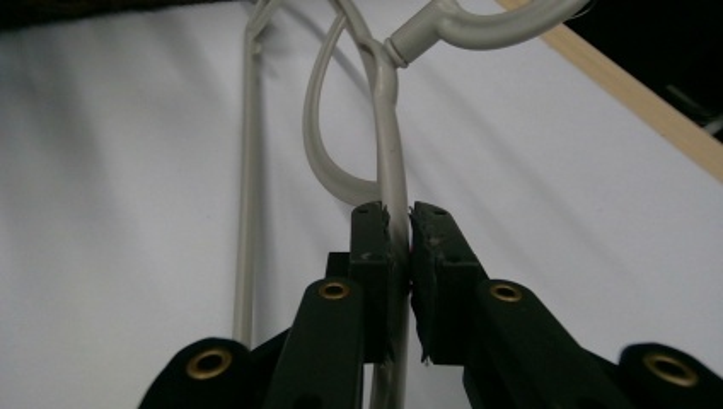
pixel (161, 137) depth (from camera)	22.3 centimeters
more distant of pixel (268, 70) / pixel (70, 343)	pixel (268, 70)
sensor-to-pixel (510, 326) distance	6.1 centimeters
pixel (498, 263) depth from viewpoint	21.2 centimeters
